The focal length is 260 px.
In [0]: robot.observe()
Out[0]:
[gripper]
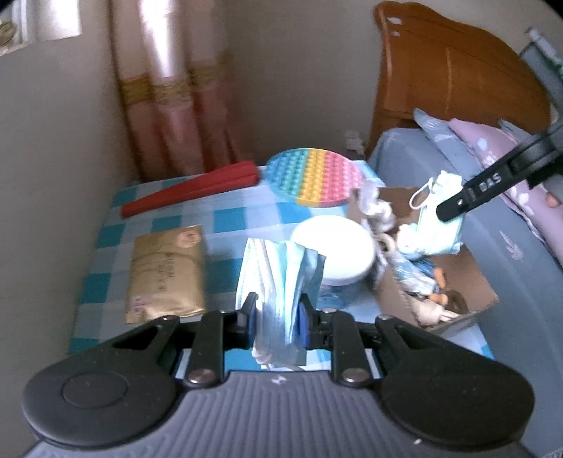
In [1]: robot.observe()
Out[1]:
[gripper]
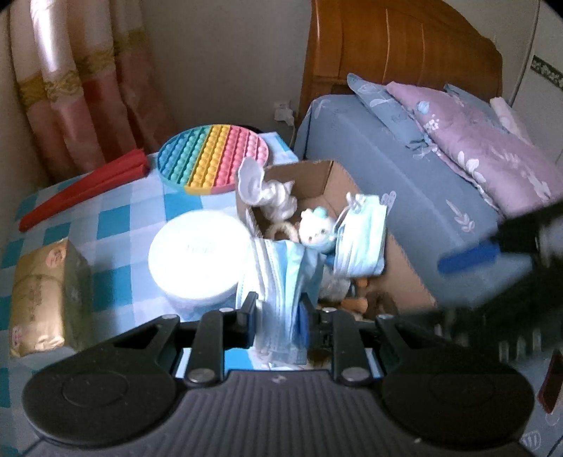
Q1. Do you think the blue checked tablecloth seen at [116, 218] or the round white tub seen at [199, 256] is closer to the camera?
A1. The round white tub, it seems.

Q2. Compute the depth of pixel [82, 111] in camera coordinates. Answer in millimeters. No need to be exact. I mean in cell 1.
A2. Somewhere near 352mm.

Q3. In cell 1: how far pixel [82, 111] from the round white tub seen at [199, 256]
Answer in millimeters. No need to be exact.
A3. ~427mm

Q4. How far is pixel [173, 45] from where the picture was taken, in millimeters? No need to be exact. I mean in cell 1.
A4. The depth is 739mm.

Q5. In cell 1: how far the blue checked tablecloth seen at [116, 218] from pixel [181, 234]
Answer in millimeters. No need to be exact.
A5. ~173mm

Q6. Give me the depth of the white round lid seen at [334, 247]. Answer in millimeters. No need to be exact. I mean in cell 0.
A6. I'd estimate 279mm.

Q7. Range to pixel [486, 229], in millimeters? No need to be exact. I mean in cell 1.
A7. Roughly 526mm from the viewpoint.

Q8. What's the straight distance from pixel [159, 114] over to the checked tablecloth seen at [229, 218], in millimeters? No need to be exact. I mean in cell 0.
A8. Straight line: 310mm.

